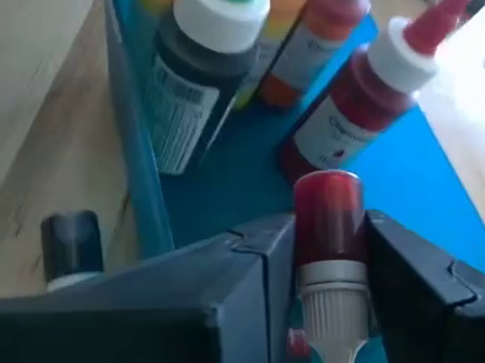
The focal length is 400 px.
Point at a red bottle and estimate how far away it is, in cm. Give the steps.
Location: (366, 98)
Edge pixels: (351, 56), (402, 113)
Apparent size = sqrt((402 - 351)**2 + (113 - 56)**2) = 76 px
True size ~ 3.1 cm
Depth = focal length * true size / apparent size = 400 * 3.1 / 76 = 16.3 cm
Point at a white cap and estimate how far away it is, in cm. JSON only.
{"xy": [221, 22], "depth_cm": 11.6}
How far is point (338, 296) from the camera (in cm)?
8.9
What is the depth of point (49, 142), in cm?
16.9
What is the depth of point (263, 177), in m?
0.206
